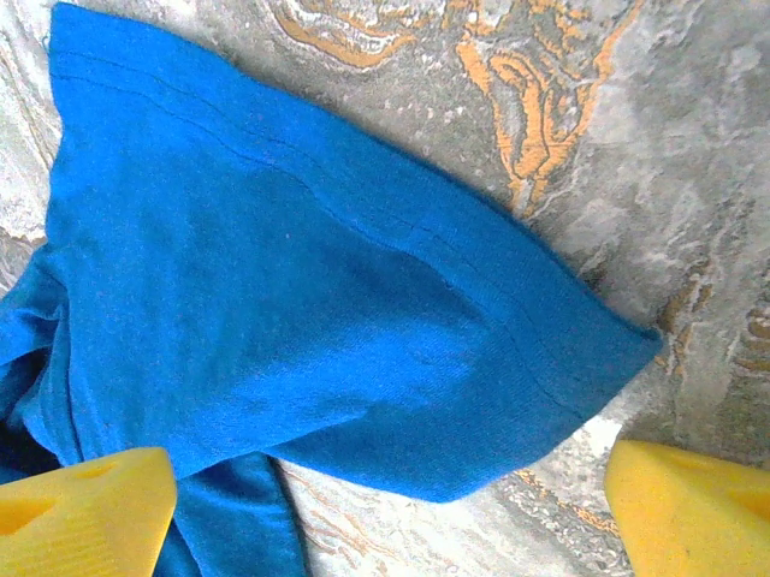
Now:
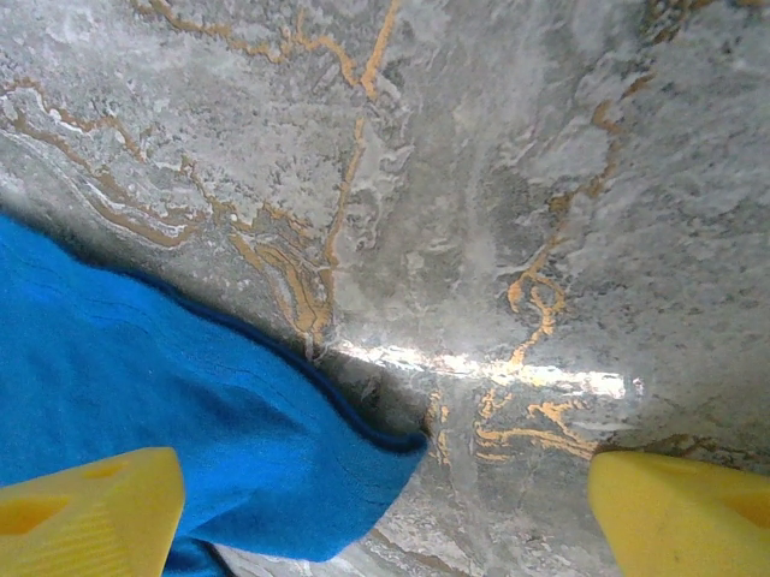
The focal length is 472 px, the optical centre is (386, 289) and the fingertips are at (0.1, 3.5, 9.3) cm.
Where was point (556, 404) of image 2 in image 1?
out of view
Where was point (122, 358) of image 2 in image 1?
[256, 218]
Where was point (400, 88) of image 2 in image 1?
out of view
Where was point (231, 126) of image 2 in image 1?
out of view
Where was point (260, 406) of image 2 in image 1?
[428, 281]
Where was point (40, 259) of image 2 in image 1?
[196, 82]
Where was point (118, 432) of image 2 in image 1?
[230, 306]
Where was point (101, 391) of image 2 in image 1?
[220, 258]
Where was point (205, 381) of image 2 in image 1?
[363, 244]
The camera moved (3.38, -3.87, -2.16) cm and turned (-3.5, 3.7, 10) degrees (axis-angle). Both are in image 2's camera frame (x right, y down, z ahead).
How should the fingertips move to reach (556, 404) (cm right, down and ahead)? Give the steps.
Match in image 1: out of view, so can't triangulate
Depth ≈ 8.8 cm
Right of the camera = (x - centre x) · depth / focal length = (556 - 386) · 8.8 / 472 = 3.2 cm
Down from the camera = (y - centre y) · depth / focal length = (404 - 289) · 8.8 / 472 = 2.1 cm
From the fingertips = (right, down, depth) - fingertips = (3.2, 2.1, 8.8) - (0.1, 3.5, 9.3) = (3.1, -1.4, -0.5) cm
Between the fingers? maybe
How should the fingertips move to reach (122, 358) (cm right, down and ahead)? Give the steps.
Match in image 1: (256, 218)
Lens distortion: small
Corrected for the turn = (256, 218) rotated by (3.5, -3.7, -10) degrees = (208, 214)
Shift in y = 214 - 358 = -144 px
Pixels from centre = 214 - 289 = -75 px
Depth = (focal length · move down - pixels from centre · move ahead) / shift = (472 · (-3.87) - (-75) · (-2.16)) / (-144) = (-1826.64 - 162) / (-144) = -1988.64 / (-144) = 13.8 cm
Right of the camera = (x - centre x) · depth / focal length = (122 - 386) · 13.8 / 472 = -7.7 cm
Down from the camera = (y - centre y) · depth / focal length = (358 - 289) · 13.8 / 472 = 2.0 cm
From the fingertips = (right, down, depth) - fingertips = (-7.7, 2.0, 13.8) - (0.1, 3.5, 9.3) = (-7.8, -1.5, 4.5) cm
Between the fingers? no
